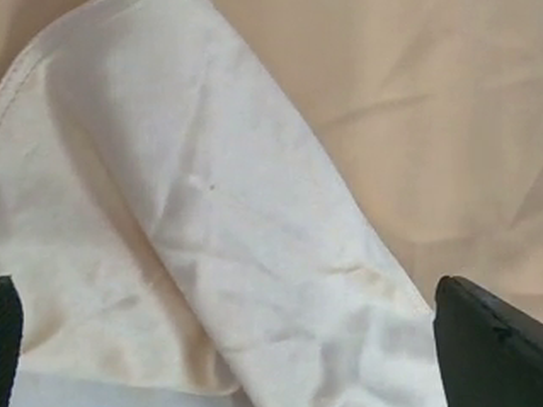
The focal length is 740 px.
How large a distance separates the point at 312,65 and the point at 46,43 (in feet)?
0.358

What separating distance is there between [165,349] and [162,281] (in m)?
0.028

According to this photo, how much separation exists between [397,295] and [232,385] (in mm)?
85

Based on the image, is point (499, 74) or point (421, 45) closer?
point (421, 45)

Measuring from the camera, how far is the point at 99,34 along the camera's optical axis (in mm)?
252

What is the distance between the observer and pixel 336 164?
12.49 inches

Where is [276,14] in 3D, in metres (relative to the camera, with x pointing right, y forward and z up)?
(0.002, 0.289, 0.074)

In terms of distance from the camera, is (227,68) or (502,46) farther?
(502,46)

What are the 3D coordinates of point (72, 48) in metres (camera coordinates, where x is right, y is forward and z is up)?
(-0.068, 0.248, 0.053)

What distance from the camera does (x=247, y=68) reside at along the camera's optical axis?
0.280 metres

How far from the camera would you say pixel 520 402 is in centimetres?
10.7

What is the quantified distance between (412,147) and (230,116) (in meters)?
0.099

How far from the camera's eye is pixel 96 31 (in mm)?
251

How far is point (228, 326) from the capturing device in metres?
0.284

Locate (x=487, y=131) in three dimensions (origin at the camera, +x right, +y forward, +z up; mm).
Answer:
(104, 363, 35)

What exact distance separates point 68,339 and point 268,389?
0.260 ft

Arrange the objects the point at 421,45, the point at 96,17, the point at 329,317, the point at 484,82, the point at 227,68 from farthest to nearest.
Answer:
the point at 484,82
the point at 421,45
the point at 329,317
the point at 227,68
the point at 96,17

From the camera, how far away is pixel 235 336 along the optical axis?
28.4cm

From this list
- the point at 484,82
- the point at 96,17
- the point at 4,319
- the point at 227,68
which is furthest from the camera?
the point at 484,82

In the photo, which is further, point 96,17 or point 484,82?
point 484,82

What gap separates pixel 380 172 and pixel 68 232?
143 millimetres

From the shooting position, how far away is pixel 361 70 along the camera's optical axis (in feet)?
1.036

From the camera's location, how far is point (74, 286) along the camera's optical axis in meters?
0.264
